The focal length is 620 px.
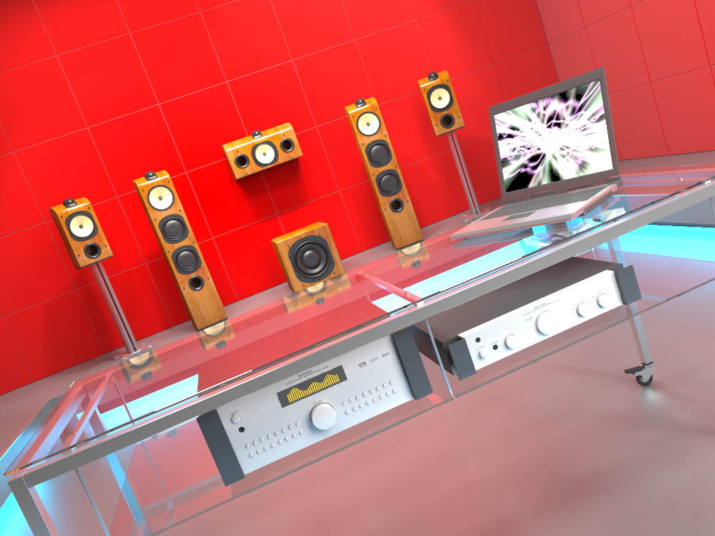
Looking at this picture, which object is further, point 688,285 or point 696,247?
point 696,247

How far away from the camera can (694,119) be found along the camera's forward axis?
3831 millimetres

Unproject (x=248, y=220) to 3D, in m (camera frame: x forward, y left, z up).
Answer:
(4.53, 0.80, 0.34)

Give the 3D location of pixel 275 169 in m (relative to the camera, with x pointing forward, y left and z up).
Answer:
(4.54, 0.60, 0.72)

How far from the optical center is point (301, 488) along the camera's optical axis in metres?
2.07

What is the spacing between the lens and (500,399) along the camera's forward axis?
2194mm

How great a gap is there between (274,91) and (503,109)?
10.1 feet

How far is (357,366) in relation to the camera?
119 cm

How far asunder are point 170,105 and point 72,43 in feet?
2.38

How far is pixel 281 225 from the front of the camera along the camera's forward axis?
181 inches

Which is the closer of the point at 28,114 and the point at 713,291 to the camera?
the point at 713,291

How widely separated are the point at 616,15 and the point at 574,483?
3.56 m

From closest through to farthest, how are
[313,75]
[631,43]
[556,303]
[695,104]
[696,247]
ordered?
[556,303] → [696,247] → [695,104] → [631,43] → [313,75]

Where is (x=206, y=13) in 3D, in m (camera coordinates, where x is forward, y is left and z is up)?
(4.32, 1.05, 1.78)

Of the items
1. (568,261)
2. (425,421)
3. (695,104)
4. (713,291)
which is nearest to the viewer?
(568,261)

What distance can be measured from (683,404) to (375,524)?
0.94 metres

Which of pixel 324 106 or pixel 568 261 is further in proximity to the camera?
pixel 324 106

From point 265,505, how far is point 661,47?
141 inches

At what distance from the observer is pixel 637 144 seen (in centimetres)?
440

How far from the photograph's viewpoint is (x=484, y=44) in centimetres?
482

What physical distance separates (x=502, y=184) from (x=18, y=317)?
375cm

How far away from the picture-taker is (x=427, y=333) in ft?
4.38

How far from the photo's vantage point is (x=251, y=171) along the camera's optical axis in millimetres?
4277
